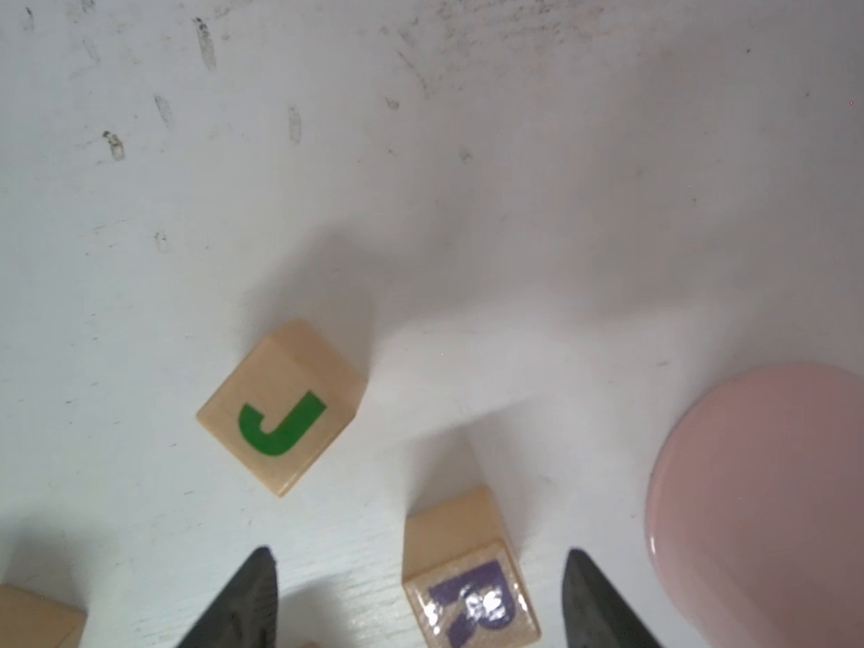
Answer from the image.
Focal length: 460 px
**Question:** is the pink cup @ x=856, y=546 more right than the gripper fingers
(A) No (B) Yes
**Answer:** B

